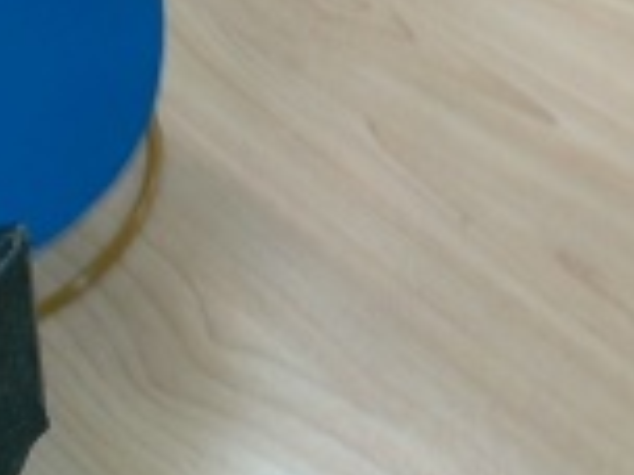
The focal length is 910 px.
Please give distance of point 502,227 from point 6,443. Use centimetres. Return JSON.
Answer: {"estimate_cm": 27.0}
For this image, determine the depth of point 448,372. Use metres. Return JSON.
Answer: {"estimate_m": 0.306}
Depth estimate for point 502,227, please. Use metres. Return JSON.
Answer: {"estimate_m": 0.339}
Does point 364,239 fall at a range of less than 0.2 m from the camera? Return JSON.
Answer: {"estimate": false}
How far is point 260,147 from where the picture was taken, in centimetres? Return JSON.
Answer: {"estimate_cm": 35.6}
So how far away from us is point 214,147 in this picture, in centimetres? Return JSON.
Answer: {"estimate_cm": 35.5}
